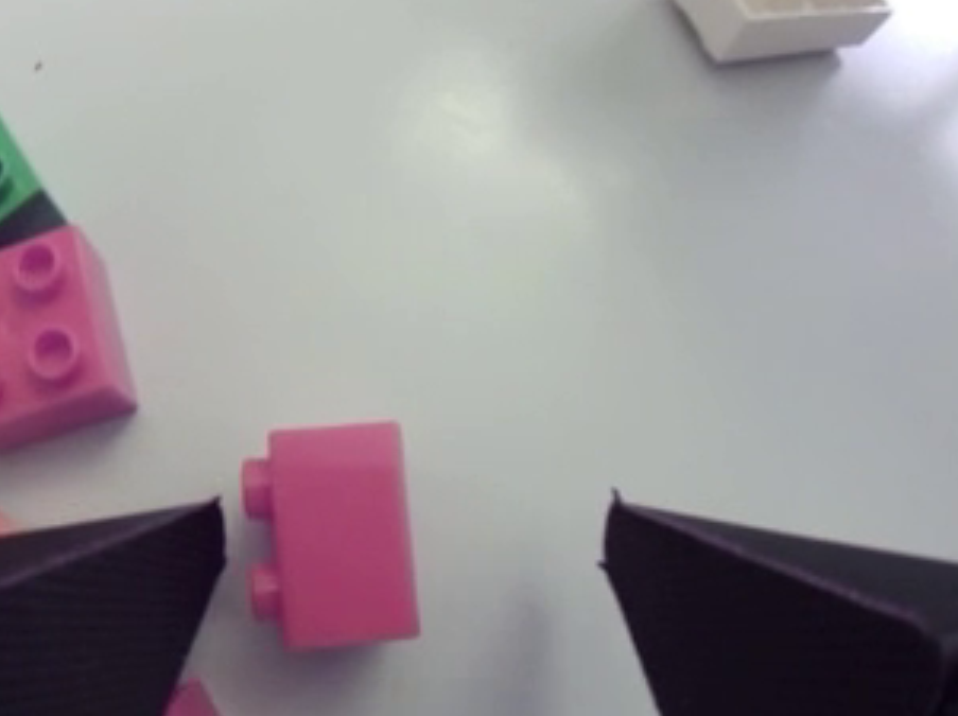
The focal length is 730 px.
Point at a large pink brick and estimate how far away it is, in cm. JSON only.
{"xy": [326, 482], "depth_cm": 10.0}
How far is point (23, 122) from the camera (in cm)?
14.4
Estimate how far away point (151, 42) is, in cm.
15.3
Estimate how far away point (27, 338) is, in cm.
11.1
